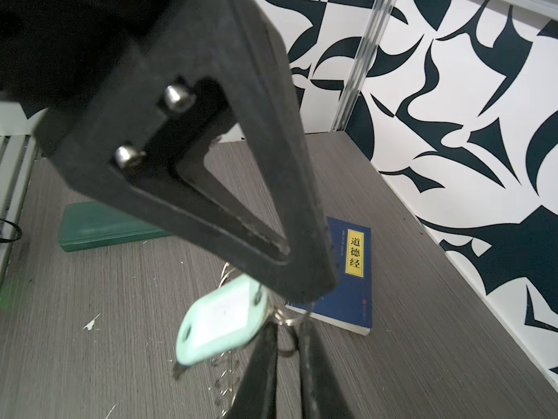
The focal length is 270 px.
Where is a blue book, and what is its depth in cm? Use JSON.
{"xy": [344, 308], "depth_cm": 41.3}
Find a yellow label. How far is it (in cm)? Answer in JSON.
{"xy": [355, 243], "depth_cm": 50.6}
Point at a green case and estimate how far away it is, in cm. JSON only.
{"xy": [81, 231], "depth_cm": 40.3}
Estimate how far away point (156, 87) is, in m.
0.063
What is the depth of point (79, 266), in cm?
39.3
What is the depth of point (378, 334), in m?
0.416
